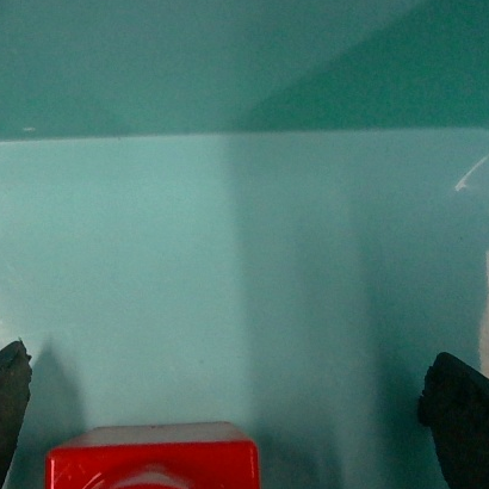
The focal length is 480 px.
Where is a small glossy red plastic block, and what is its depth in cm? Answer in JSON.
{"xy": [165, 475], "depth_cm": 6.9}
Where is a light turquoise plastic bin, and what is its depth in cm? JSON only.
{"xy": [239, 185], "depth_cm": 12.0}
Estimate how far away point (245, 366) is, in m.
0.108
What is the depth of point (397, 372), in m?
0.107
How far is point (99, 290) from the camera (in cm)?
11.2
